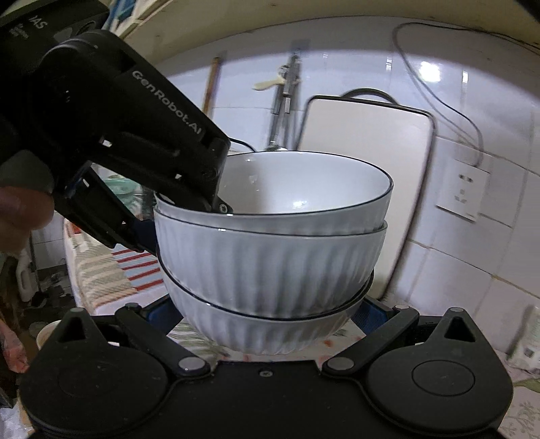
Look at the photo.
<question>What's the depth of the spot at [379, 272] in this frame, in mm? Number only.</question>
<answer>420</answer>
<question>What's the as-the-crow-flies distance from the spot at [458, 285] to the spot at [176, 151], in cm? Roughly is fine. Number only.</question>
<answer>50</answer>
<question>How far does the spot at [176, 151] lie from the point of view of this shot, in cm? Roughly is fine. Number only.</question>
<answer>8</answer>
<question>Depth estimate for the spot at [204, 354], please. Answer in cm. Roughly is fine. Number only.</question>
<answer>28</answer>
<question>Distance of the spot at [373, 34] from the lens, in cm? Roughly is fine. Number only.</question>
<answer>36</answer>
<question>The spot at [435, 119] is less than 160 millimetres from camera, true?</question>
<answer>no</answer>
